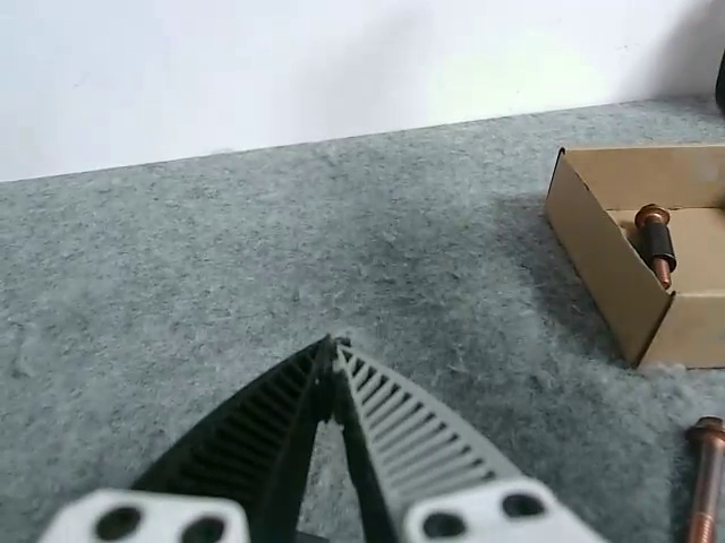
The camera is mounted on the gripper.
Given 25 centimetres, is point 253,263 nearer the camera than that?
No
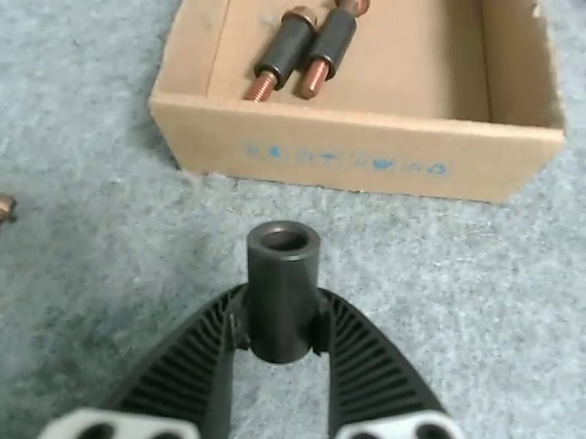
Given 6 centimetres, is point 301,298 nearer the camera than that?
No
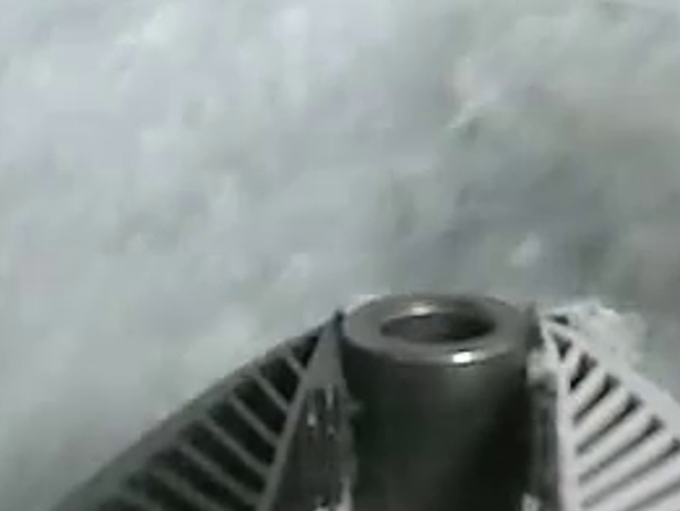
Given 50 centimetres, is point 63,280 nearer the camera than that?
Yes
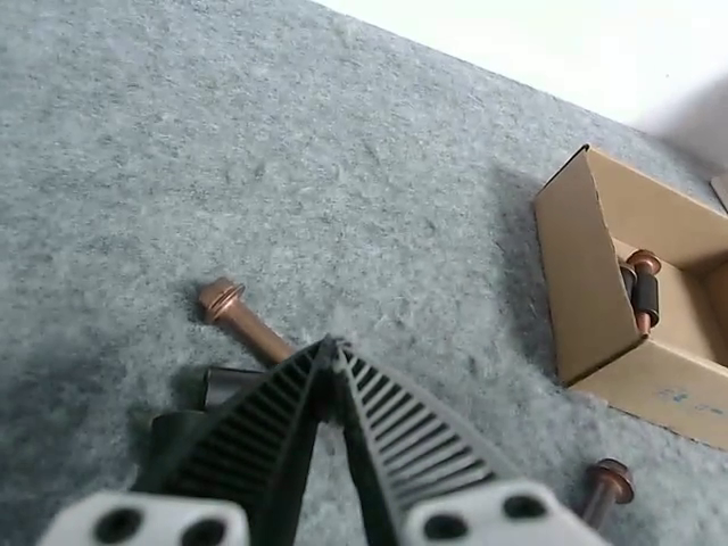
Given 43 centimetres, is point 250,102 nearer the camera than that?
Yes
